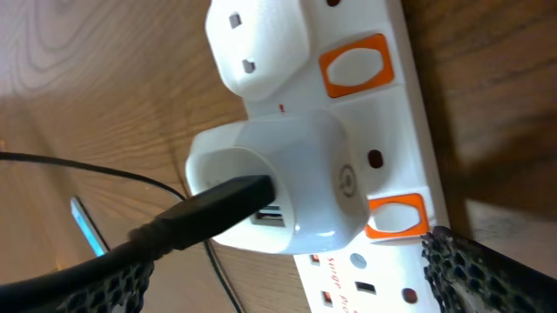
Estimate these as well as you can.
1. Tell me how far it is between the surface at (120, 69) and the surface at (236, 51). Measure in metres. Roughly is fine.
~0.18 m
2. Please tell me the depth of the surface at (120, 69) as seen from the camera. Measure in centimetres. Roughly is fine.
~25 cm
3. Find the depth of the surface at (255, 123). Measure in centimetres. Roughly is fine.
~9 cm
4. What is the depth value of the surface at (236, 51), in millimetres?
~116 mm
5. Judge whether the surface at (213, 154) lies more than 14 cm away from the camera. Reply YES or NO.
NO
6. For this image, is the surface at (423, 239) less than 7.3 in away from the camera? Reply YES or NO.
YES
